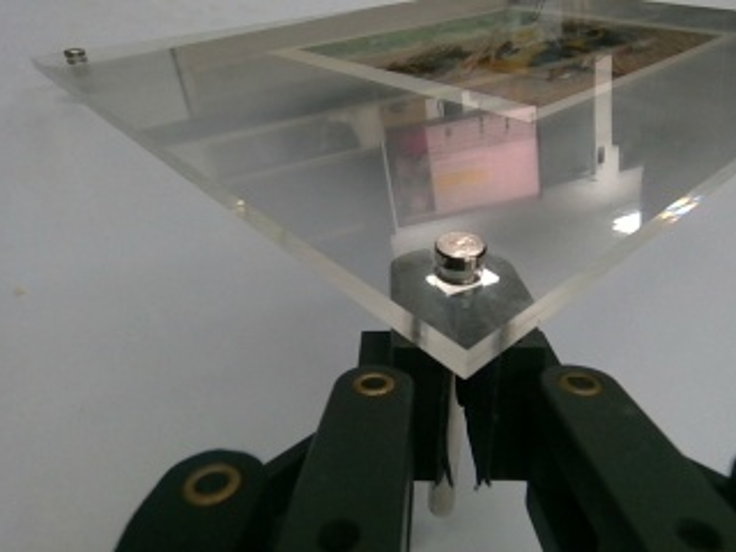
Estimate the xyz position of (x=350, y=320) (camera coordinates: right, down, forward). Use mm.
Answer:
(-5, 14, 158)

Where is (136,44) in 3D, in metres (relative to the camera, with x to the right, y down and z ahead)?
(-0.117, -0.117, 0.256)

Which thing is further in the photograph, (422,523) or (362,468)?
(422,523)

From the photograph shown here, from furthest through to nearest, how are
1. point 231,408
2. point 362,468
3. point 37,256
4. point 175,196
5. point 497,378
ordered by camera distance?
point 175,196 > point 37,256 > point 231,408 > point 497,378 > point 362,468

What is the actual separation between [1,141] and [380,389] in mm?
204

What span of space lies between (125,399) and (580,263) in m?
0.117

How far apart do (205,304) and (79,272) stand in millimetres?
42

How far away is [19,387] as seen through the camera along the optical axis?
5.23 inches

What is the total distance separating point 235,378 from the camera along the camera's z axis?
141 millimetres

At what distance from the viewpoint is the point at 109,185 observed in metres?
0.188

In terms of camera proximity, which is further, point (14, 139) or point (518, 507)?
point (14, 139)

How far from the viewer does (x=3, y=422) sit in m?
0.127

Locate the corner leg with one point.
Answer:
(454, 449)

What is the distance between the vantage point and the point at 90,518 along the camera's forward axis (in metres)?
0.114

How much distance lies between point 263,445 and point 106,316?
63mm

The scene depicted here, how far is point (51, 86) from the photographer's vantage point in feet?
0.745

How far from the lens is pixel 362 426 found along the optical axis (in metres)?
0.063

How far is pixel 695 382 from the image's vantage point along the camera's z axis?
0.156 m
